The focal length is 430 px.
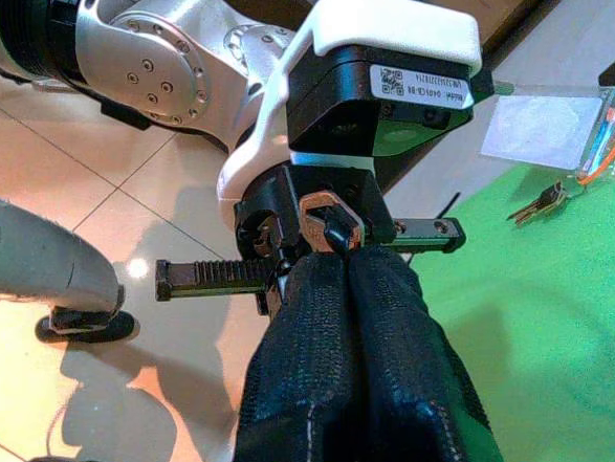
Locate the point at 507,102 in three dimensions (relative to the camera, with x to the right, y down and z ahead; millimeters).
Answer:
(165, -106, 345)

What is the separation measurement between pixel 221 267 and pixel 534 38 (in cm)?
70.2

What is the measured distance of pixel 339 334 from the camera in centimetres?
6.6

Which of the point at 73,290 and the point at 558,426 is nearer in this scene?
the point at 558,426

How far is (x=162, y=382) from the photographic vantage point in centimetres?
80.4

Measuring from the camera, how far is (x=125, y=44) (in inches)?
7.26

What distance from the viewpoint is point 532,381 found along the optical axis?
24.1 centimetres

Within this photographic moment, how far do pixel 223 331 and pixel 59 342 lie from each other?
300mm

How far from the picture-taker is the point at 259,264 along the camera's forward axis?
0.509 feet

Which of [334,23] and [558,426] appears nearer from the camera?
[334,23]

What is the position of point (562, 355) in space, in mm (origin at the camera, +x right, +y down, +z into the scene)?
(141, 69, 234)

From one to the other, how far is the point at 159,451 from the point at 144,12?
78.0 centimetres

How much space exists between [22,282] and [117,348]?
463mm

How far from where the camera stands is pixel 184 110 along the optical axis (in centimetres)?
20.3

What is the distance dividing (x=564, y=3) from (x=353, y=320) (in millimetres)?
758

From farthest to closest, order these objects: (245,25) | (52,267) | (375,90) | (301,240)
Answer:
1. (52,267)
2. (245,25)
3. (301,240)
4. (375,90)

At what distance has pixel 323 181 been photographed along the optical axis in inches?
5.67

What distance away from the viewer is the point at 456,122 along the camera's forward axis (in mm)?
111

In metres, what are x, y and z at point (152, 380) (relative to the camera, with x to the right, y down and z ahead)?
(-0.295, 0.285, 0.800)

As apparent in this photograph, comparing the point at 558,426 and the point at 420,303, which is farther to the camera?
the point at 558,426

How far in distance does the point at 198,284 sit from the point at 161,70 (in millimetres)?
105

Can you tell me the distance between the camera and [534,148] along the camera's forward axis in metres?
0.324

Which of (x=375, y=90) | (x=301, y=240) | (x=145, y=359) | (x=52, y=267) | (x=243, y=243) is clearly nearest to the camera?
(x=375, y=90)
